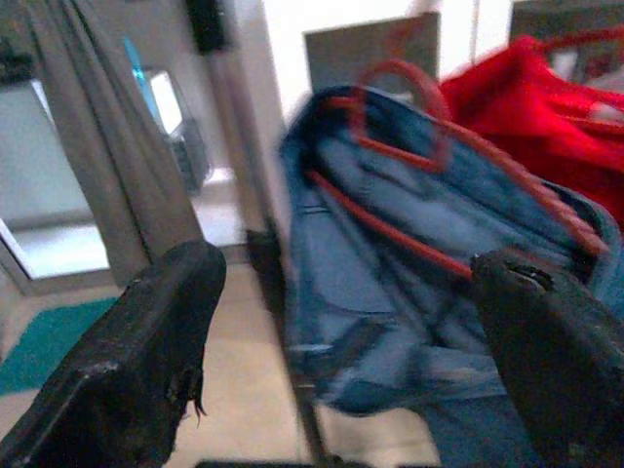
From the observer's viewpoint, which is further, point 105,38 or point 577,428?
point 105,38

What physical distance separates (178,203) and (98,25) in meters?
0.443

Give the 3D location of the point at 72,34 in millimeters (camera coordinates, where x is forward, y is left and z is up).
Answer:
(895, 551, 452)

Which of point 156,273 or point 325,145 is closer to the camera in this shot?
point 156,273

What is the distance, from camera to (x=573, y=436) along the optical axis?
2.58 inches

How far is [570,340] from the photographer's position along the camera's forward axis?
0.066 meters

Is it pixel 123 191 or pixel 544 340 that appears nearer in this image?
pixel 544 340

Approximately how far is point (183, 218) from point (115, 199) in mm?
175

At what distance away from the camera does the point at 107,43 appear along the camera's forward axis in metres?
0.890

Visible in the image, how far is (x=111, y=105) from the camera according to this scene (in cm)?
92.5

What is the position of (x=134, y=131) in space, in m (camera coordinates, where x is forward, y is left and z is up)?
(0.967, 0.444, 0.251)

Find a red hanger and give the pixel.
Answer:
(409, 108)

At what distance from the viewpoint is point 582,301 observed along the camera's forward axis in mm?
69

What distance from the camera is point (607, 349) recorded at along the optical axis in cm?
6.1

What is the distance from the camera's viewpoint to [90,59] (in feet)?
2.951

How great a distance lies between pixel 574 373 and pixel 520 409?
0.019 m

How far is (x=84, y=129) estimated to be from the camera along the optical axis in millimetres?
933

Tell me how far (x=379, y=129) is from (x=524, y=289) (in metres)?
0.197
